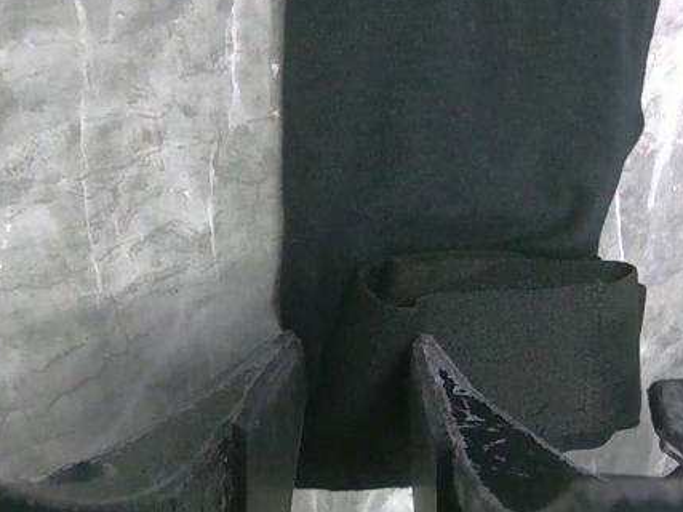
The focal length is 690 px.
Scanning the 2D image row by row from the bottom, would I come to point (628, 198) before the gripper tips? no
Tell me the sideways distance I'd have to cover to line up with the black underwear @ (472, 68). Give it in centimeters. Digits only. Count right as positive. 2.7
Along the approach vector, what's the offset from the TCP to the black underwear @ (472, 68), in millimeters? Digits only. 58
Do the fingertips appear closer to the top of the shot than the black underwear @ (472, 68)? no
